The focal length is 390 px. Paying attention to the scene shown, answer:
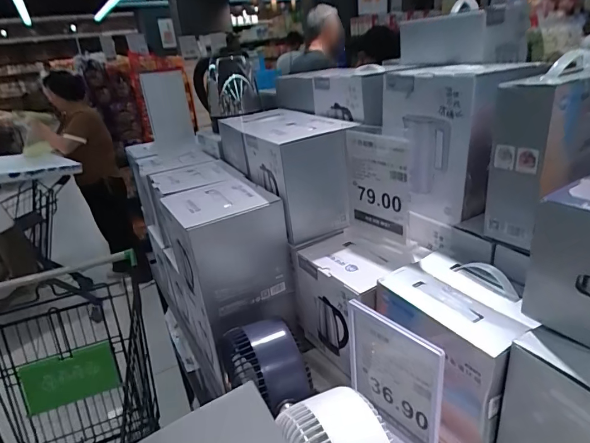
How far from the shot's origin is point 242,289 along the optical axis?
0.750m

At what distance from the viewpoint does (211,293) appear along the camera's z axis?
73.9 centimetres

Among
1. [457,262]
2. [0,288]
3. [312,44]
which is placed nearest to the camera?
[457,262]

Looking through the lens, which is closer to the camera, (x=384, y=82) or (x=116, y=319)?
(x=384, y=82)

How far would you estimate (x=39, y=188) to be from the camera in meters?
2.059

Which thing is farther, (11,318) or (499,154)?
(11,318)

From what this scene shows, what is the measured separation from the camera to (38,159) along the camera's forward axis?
2300 millimetres

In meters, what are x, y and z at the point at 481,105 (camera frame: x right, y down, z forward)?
(0.280, -0.174, 0.590)

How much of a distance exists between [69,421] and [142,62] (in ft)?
6.525

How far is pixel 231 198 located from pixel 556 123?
527mm

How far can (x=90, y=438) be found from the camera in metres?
1.213

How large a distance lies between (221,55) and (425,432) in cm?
91.4

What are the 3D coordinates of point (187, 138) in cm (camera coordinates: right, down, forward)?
(-30.2, -23.5, 110.9)

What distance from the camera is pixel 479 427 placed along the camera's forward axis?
512 mm

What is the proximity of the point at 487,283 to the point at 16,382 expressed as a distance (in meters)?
1.294

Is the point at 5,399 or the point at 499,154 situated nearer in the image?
the point at 499,154

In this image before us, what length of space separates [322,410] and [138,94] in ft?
7.775

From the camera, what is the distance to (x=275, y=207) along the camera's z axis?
2.400 ft

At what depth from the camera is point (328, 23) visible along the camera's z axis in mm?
1915

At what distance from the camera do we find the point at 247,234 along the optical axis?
724 mm

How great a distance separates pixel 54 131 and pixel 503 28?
2132 millimetres

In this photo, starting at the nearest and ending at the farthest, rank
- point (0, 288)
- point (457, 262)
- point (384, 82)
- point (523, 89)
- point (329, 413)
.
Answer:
point (523, 89), point (329, 413), point (457, 262), point (384, 82), point (0, 288)

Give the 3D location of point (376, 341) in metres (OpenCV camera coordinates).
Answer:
(0.117, 0.173, 0.568)
